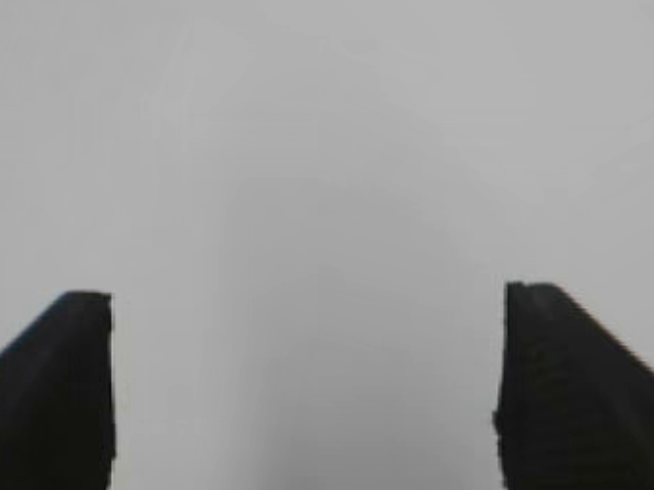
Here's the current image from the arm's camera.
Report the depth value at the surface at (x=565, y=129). Approx. 44.5 cm.
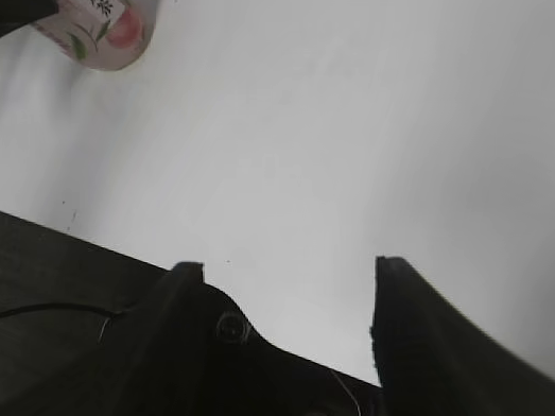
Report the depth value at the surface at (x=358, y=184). Approx. 37.3 cm.
